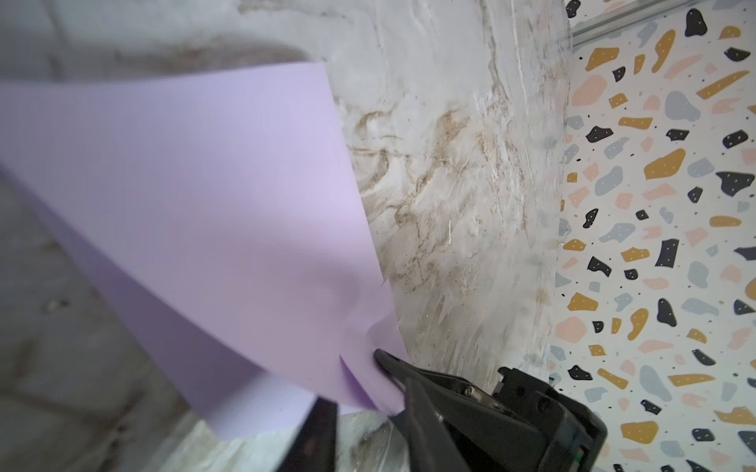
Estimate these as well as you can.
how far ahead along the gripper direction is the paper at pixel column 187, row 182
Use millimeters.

20mm

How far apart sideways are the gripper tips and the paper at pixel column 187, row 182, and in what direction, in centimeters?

5.5cm to the left

